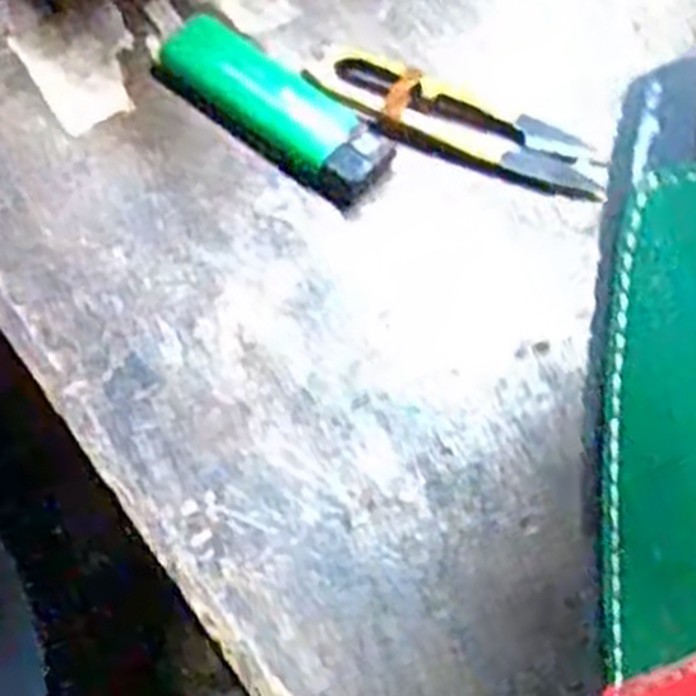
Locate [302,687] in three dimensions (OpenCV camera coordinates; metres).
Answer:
(-0.012, 0.086, 0.299)

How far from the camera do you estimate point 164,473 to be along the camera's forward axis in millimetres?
326

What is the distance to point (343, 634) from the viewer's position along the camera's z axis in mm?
306

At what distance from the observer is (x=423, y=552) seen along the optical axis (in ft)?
1.045

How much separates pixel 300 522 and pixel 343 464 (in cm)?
2.0

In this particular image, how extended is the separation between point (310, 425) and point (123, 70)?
139 mm

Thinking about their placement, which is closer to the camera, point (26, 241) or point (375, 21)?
point (26, 241)

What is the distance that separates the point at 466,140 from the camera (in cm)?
37.5

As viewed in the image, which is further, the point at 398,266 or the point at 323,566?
the point at 398,266

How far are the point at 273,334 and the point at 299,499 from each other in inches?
2.04

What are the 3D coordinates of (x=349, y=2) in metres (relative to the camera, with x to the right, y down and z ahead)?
(0.001, -0.116, 0.404)

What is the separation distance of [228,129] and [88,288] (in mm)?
69

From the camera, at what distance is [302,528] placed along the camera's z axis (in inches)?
12.56

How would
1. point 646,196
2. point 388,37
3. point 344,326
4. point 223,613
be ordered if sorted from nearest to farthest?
point 646,196, point 223,613, point 344,326, point 388,37

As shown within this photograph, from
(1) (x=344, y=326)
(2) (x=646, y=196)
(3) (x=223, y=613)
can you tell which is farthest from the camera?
(1) (x=344, y=326)

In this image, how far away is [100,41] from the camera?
394 millimetres

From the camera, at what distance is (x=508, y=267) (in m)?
0.359

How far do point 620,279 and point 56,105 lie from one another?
0.708 ft

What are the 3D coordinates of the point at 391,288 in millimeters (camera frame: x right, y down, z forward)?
(13, -18, 355)

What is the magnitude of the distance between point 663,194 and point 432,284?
4.91 inches

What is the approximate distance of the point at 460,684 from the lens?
0.993ft

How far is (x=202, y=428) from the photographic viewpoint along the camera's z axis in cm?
33.3

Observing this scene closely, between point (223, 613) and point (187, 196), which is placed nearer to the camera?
point (223, 613)
